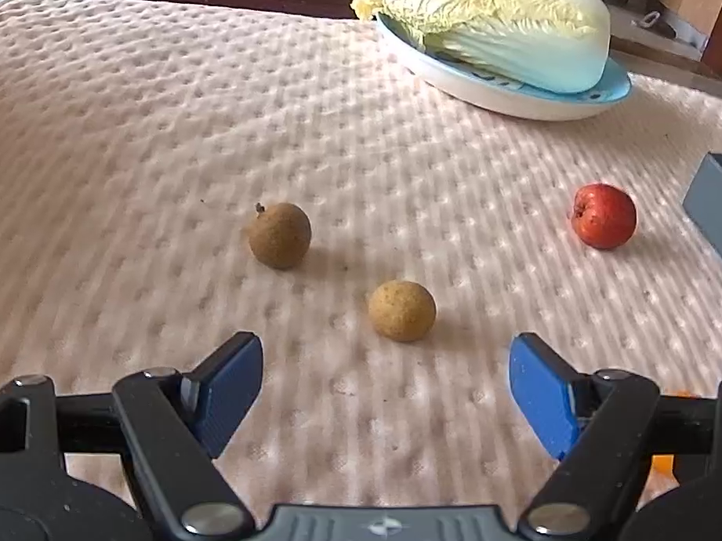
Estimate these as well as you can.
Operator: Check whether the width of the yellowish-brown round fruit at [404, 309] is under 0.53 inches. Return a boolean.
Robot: False
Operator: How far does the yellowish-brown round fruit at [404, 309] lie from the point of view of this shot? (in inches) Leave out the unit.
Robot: 8.3
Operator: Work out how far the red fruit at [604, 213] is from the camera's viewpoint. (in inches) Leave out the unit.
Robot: 10.9
